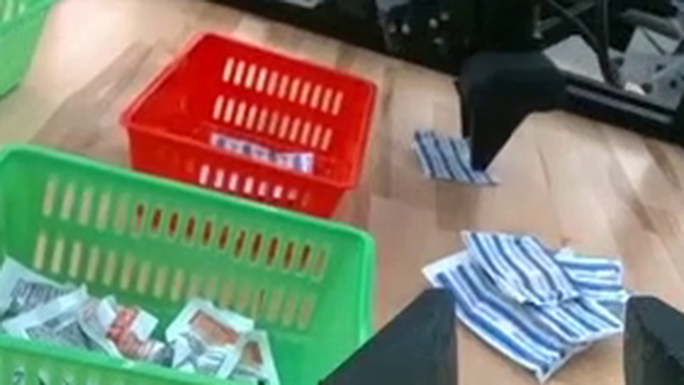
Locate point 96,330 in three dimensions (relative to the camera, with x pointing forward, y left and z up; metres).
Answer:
(0.311, 0.089, -0.051)

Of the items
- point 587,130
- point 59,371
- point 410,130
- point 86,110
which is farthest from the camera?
point 587,130

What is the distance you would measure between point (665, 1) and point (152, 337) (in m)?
0.64

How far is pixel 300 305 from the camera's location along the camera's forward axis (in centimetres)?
35.5

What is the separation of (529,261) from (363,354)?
1.297ft

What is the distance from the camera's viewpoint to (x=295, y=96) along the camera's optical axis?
1.603 ft

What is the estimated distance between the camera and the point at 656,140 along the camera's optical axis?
0.73 metres

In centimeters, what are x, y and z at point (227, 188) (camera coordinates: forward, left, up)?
(39.1, 5.2, 0.2)

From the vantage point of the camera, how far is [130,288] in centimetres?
35.0

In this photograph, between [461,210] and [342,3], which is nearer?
[461,210]

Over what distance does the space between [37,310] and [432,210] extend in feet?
0.87

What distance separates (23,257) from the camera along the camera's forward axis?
1.122 ft

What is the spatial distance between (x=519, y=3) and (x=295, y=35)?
0.28 metres

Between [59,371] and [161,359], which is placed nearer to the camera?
[59,371]

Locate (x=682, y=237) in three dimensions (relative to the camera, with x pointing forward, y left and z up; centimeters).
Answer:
(55.8, -25.5, -3.4)

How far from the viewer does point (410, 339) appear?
0.289ft

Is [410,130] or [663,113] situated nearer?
[410,130]

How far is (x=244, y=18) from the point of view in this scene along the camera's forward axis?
0.70 m

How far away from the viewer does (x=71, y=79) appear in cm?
52.9

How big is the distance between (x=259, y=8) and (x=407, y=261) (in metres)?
0.35

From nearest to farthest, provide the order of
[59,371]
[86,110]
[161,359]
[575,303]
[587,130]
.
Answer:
[59,371], [161,359], [575,303], [86,110], [587,130]

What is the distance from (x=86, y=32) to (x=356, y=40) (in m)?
0.24

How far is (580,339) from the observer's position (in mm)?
407
